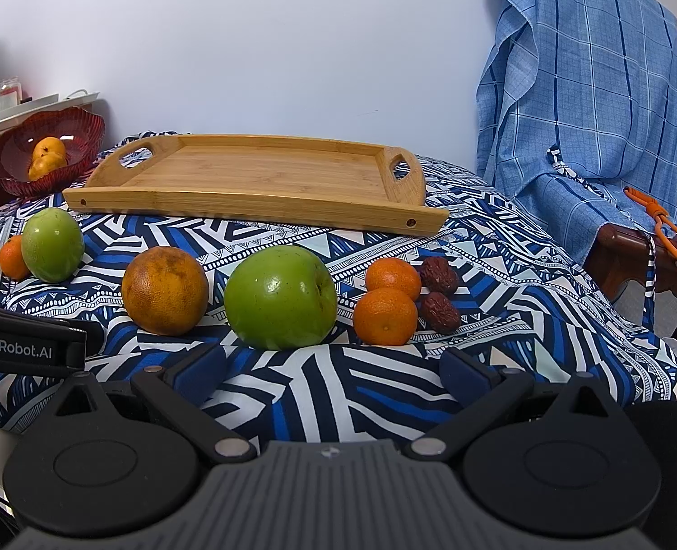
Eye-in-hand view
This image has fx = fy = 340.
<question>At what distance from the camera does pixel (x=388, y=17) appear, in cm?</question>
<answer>around 56.6 cm</answer>
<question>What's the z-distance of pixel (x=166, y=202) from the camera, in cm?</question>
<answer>around 26.9 cm</answer>
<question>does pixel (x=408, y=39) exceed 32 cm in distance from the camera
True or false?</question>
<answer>true</answer>
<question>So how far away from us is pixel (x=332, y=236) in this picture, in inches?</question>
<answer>around 10.9 in</answer>
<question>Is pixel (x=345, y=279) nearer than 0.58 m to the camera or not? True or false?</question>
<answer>true</answer>
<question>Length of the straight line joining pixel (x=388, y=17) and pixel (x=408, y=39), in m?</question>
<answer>around 0.068 m</answer>
